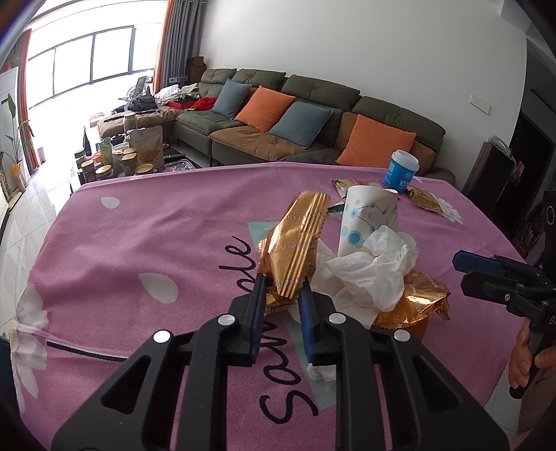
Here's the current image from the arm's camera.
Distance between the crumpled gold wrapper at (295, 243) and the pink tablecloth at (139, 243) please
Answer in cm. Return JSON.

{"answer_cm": 15.4}

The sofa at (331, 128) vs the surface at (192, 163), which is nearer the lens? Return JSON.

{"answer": "surface at (192, 163)"}

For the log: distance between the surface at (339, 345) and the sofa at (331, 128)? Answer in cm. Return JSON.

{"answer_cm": 156.4}

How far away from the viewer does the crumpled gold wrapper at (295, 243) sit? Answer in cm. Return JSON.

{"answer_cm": 11.2}

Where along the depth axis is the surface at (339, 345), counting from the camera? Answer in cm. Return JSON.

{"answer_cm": 6.6}

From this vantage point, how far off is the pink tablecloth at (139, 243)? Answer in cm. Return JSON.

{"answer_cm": 17.1}

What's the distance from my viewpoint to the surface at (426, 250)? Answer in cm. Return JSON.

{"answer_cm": 24.7}

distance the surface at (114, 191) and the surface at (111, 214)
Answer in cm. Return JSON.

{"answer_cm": 5.3}

